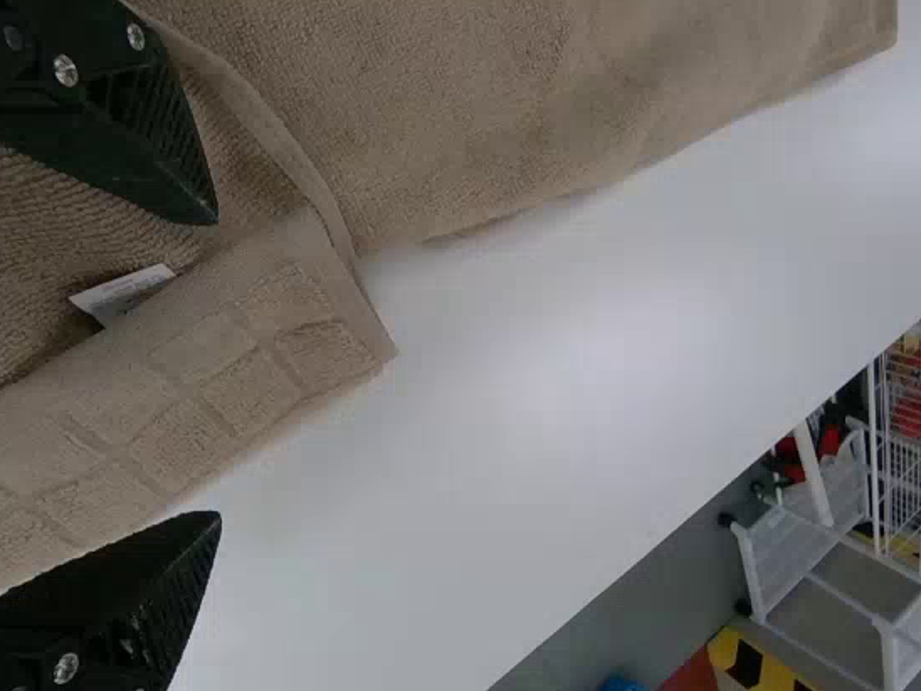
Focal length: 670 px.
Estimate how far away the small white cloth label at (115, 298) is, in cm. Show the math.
Real size ≈ 2.8 cm
Edge pixels: (86, 313), (170, 271)
Size in pixels = √((170 − 86)² + (313 − 271)²) = 94 px
Depth = focal length × real size ÷ size in pixels = 670 × 2.8 ÷ 94 = 20.0 cm
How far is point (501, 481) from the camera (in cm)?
33.2
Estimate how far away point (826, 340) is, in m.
0.444
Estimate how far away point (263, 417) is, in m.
0.246
